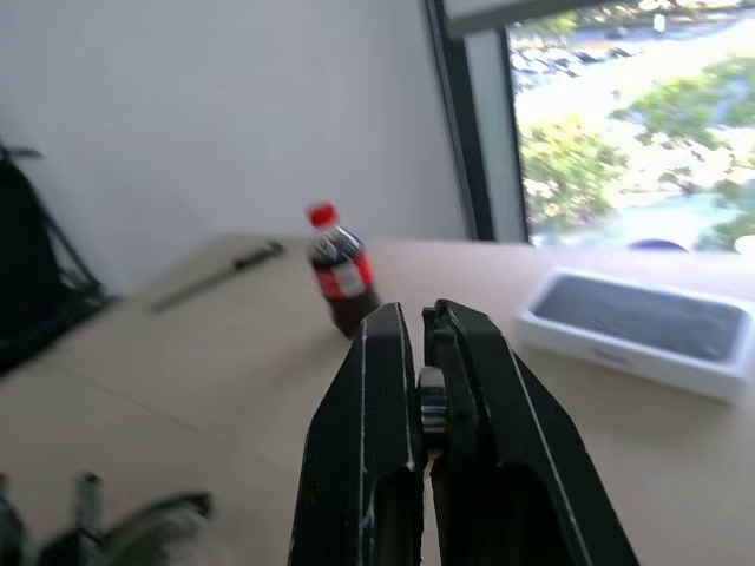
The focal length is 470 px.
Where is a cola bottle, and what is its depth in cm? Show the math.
Position in the image: (339, 262)
Endpoints: (317, 277), (367, 259)
Span in pixels = sqrt((367 - 317)^2 + (277 - 259)^2) = 53 px
True span: about 5.4 cm
Depth = focal length * true span / span in pixels = 470 * 5.4 / 53 = 47.9 cm
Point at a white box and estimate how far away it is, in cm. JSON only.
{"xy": [673, 336], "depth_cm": 36.0}
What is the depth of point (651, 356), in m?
0.355
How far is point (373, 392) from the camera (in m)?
0.067
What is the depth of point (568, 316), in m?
0.407
